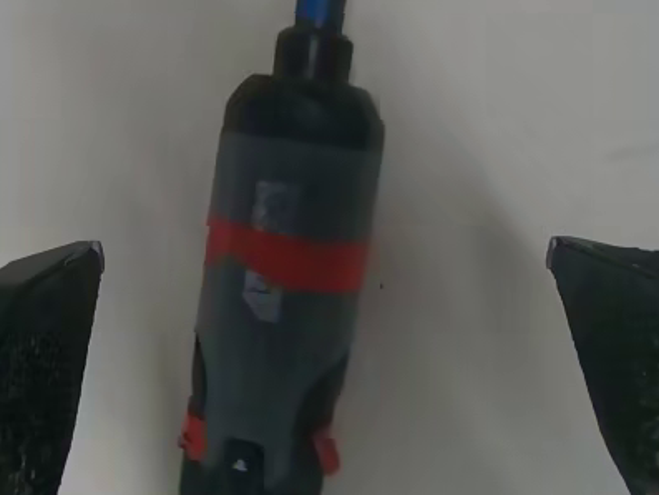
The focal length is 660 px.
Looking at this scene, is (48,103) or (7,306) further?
(48,103)

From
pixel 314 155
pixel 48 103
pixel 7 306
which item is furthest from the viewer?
pixel 48 103

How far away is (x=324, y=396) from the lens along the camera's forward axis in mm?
129

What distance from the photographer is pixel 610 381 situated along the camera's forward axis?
0.089m

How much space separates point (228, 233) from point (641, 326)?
2.71 inches

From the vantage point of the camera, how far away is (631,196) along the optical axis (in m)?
0.132

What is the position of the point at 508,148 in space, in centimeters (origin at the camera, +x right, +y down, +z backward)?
(3.6, -2.0, -13.4)

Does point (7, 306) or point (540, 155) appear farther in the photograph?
point (540, 155)

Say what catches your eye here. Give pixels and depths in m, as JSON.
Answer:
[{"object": "electric screwdriver", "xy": [284, 299], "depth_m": 0.120}]

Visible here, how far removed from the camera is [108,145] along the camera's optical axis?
0.144 m

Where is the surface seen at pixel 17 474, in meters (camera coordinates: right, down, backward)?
(-0.034, 0.024, -0.069)

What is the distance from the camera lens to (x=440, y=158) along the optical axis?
13.6 cm

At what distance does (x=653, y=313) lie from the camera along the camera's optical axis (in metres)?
0.079

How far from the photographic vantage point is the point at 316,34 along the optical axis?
11.6 cm

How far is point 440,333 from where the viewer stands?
139 mm

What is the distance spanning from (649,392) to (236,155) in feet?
0.243

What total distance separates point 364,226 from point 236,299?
0.027 m

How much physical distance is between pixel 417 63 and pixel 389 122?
1.3cm
